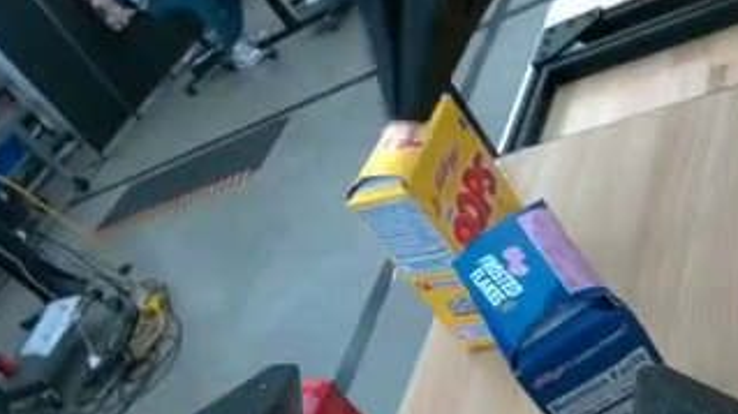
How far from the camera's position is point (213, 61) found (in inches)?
206.20

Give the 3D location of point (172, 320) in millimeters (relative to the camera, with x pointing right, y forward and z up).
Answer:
(-756, 2908, -442)

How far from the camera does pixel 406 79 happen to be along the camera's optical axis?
0.816ft

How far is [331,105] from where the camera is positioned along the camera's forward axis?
140.64 inches

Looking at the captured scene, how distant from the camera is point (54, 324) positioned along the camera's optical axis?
3.149 metres

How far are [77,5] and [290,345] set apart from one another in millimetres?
3899

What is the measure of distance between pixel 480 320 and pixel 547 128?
11.22 inches

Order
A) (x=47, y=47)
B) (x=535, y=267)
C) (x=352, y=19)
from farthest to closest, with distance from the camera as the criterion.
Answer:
(x=47, y=47)
(x=352, y=19)
(x=535, y=267)

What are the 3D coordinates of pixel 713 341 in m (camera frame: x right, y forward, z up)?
(0.158, 0.332, -0.061)

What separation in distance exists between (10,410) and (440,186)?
301.2 centimetres

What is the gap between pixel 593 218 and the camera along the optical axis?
44.5 centimetres

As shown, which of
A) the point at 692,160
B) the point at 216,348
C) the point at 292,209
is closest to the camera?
the point at 692,160

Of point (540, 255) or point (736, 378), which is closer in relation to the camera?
point (540, 255)

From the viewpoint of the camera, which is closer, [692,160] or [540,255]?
[540,255]

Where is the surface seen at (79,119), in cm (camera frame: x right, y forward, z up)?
(-194.8, 520.9, 58.4)

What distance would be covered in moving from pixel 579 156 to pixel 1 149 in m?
5.050

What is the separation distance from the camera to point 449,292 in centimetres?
39.1

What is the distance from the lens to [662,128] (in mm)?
468

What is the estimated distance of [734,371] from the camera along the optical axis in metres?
0.314

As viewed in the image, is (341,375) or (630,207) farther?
(341,375)

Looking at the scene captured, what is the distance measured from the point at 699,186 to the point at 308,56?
160.65 inches

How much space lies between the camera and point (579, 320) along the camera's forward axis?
0.222m
